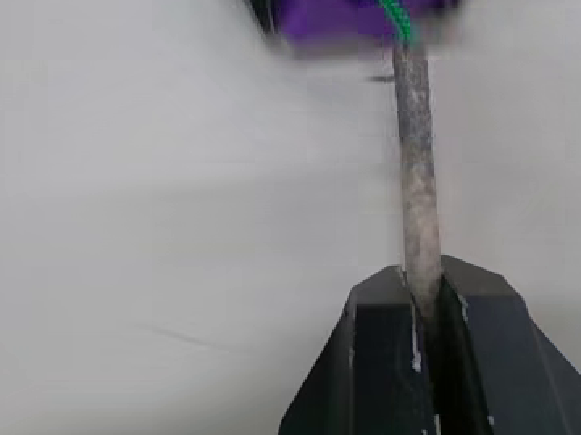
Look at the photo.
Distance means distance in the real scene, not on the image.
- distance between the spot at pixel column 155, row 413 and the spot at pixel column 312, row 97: 0.061 metres
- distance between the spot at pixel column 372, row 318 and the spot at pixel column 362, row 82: 0.057 metres
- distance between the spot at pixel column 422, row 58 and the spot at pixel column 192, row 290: 0.056 metres
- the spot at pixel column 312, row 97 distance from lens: 0.117 metres
